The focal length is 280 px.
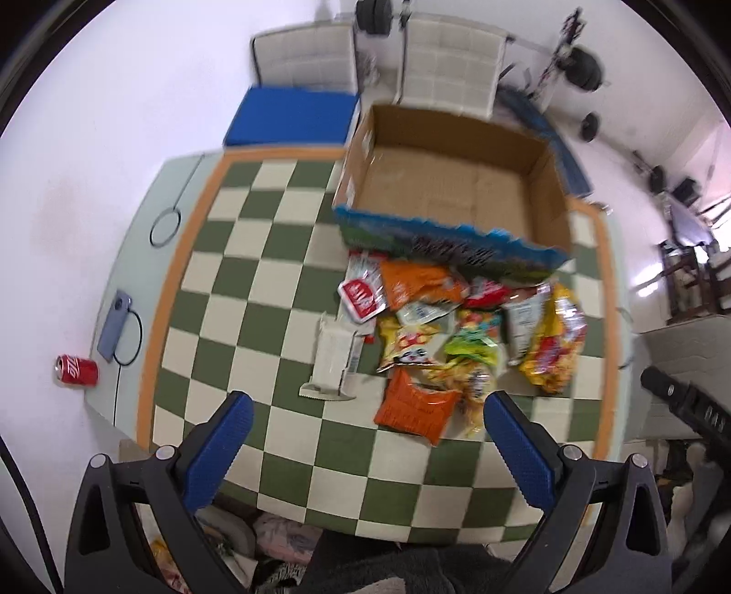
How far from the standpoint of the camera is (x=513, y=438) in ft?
0.279

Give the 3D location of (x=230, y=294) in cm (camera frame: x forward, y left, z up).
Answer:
(40.4, 21.4, 2.7)

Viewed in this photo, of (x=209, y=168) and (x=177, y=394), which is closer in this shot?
(x=177, y=394)

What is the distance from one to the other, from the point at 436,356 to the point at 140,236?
0.634m

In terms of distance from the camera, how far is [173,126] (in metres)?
0.479

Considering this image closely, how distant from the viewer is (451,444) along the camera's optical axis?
337mm

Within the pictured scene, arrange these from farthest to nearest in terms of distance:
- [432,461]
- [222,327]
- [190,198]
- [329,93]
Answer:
1. [329,93]
2. [190,198]
3. [222,327]
4. [432,461]

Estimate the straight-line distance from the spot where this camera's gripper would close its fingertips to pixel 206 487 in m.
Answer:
0.085

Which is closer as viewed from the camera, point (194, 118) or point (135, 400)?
point (135, 400)

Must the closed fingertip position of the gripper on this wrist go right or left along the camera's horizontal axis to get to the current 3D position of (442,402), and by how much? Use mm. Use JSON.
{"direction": "right", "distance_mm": 90}

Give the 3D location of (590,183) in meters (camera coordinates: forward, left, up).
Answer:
(1.235, -1.454, 0.825)

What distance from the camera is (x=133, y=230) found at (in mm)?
458

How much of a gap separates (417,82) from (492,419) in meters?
1.164

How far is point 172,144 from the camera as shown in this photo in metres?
0.508

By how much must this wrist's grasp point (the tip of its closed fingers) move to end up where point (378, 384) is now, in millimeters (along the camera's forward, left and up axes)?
(234, -17, -62)

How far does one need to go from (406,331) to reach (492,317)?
0.127 metres

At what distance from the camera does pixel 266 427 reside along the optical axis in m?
0.350

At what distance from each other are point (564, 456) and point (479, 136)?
1.597ft

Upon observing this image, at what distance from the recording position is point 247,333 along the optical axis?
1.267 ft

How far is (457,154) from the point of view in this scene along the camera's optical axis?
17.12 inches

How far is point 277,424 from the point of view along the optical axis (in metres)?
0.351

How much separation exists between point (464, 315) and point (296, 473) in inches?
12.54

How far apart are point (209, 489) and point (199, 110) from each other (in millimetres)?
888

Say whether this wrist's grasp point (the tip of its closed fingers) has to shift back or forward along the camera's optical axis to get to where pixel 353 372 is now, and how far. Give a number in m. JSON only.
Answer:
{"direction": "forward", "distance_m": 0.232}

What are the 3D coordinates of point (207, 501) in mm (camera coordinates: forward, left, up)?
(66, 53, -63)

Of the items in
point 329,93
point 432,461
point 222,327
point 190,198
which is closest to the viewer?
point 432,461
